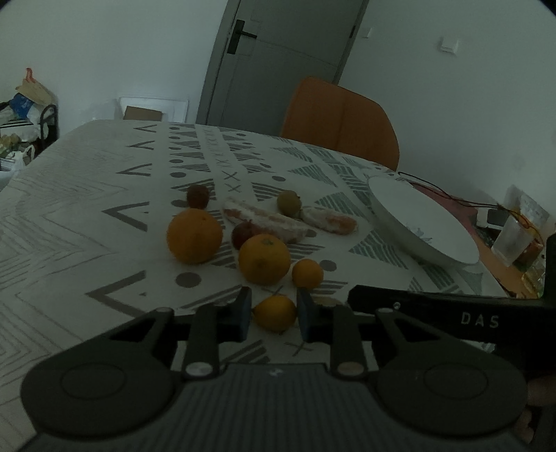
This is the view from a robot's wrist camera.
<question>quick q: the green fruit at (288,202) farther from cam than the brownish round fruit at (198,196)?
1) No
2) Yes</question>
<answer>2)</answer>
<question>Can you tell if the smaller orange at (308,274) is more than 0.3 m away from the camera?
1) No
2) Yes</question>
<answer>1)</answer>
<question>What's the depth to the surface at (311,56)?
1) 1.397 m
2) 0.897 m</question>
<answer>1)</answer>
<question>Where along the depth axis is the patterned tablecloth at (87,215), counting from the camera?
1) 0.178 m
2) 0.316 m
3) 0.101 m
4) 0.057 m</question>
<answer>1)</answer>
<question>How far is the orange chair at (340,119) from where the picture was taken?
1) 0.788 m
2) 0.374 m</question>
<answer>1)</answer>
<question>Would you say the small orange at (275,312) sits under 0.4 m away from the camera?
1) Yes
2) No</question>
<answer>1)</answer>
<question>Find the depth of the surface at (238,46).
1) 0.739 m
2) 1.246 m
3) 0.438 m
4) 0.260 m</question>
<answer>2)</answer>
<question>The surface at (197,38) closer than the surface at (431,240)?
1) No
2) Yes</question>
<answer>1)</answer>
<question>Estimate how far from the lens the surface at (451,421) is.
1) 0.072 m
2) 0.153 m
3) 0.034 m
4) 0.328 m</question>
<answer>3)</answer>
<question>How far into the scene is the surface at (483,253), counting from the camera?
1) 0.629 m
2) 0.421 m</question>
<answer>2)</answer>
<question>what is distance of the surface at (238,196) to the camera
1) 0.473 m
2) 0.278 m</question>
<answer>2)</answer>
